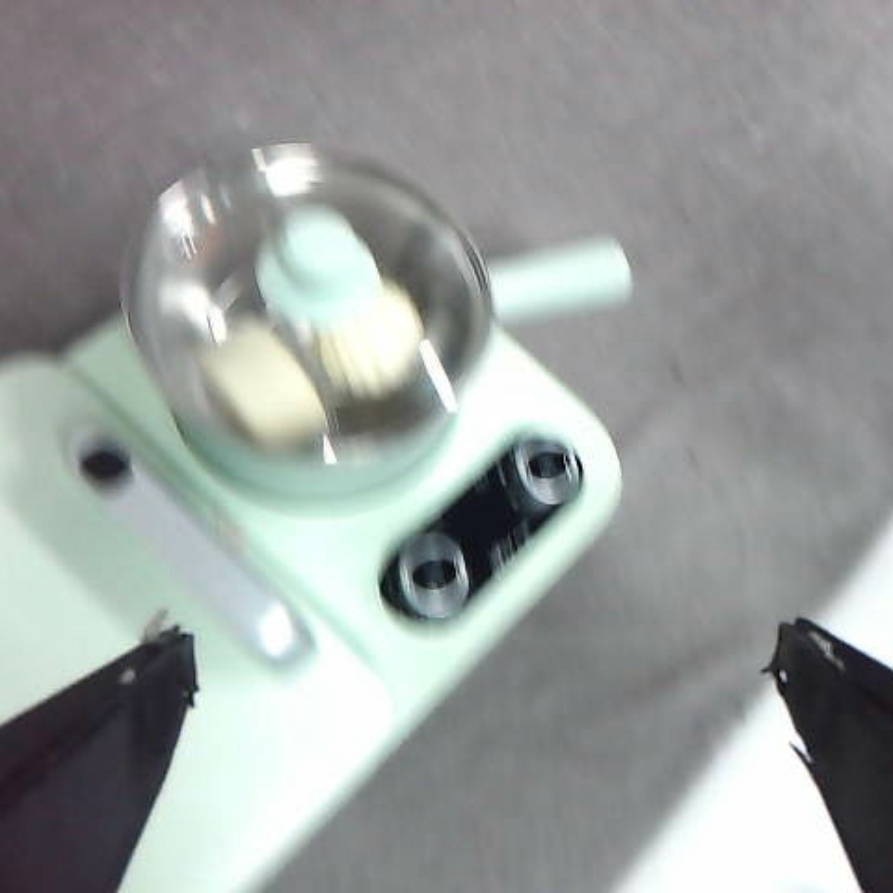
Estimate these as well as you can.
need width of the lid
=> 0.15 metres
